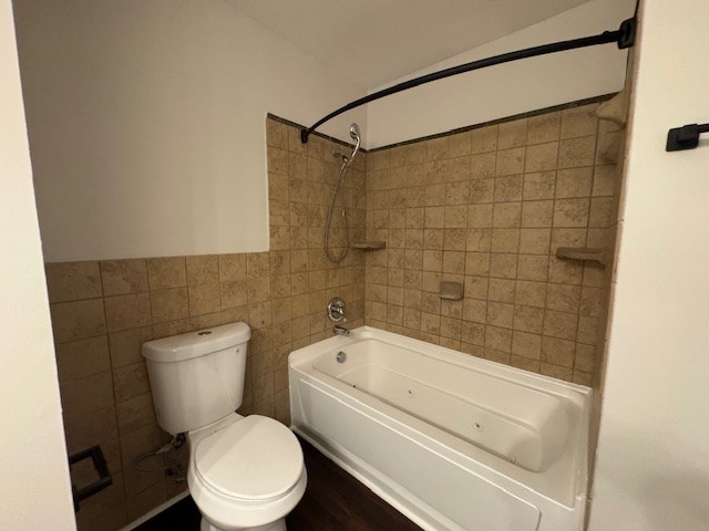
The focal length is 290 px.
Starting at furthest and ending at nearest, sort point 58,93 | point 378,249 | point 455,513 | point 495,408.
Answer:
point 378,249 → point 495,408 → point 455,513 → point 58,93

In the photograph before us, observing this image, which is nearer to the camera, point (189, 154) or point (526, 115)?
point (189, 154)

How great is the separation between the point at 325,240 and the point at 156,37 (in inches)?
46.4

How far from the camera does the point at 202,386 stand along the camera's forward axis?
3.89ft

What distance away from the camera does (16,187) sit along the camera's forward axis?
0.41 metres

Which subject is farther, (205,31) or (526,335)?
(526,335)

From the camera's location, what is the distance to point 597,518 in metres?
0.78

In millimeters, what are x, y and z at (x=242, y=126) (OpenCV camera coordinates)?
(-545, -674, 1396)

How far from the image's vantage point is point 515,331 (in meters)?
1.61

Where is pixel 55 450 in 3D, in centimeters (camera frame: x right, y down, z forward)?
(-50, 31, 48)

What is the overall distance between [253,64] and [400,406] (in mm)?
2133

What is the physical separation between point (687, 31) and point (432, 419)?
1.86 meters

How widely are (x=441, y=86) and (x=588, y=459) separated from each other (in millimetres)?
1934

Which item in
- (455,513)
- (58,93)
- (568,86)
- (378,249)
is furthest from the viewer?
(378,249)

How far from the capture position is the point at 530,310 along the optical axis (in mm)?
1559

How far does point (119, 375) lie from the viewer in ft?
3.64

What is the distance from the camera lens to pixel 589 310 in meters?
1.40

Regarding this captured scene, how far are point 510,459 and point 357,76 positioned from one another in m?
2.38

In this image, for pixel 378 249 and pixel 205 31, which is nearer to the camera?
pixel 205 31

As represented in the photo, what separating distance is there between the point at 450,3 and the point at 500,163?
78 cm

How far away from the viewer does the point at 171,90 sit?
46.2 inches

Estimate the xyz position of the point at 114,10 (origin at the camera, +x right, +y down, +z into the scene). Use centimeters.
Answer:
(-85, -91, 102)

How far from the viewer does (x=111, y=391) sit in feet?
3.60
